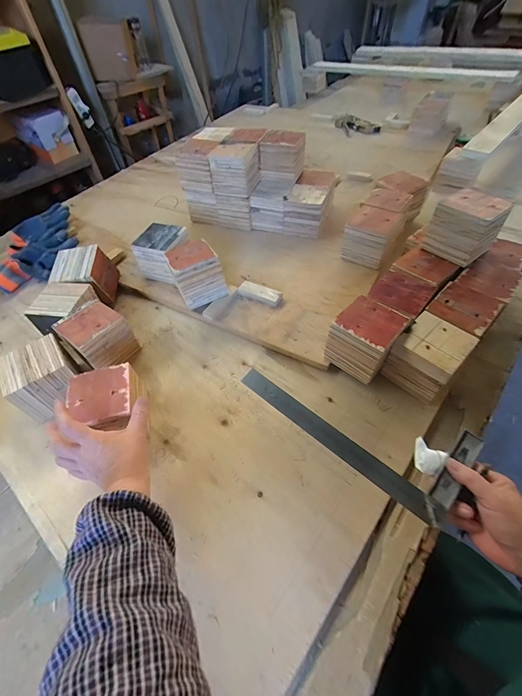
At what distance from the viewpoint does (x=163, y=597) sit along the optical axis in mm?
277

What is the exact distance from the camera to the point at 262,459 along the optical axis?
47.6 centimetres

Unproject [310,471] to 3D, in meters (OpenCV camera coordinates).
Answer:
(0.073, 0.183, 0.464)

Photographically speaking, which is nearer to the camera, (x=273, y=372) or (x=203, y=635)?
(x=203, y=635)

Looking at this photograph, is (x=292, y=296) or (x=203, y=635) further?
(x=292, y=296)

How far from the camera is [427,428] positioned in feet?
1.657

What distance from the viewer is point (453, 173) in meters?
1.140

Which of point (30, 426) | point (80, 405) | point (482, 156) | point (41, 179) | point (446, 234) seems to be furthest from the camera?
point (41, 179)

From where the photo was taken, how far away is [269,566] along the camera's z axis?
40.0 centimetres

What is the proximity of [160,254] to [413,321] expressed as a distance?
50.9cm

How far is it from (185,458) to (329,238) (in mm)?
673

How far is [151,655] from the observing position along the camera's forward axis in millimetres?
231

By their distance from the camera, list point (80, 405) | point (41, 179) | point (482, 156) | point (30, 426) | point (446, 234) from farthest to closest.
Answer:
1. point (41, 179)
2. point (482, 156)
3. point (446, 234)
4. point (30, 426)
5. point (80, 405)

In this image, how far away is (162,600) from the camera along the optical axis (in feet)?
0.899

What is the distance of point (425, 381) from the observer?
49.9 centimetres

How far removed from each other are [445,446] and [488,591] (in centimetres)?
20.7

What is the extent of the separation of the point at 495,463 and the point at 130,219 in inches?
64.04

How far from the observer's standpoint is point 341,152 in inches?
51.06

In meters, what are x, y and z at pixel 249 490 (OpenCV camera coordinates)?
(-0.017, 0.205, 0.450)

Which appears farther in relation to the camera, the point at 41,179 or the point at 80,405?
the point at 41,179

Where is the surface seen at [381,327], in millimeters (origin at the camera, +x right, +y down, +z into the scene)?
(188, -33, 485)

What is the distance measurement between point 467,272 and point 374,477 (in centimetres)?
46.0

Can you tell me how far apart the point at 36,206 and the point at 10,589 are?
7.754 feet
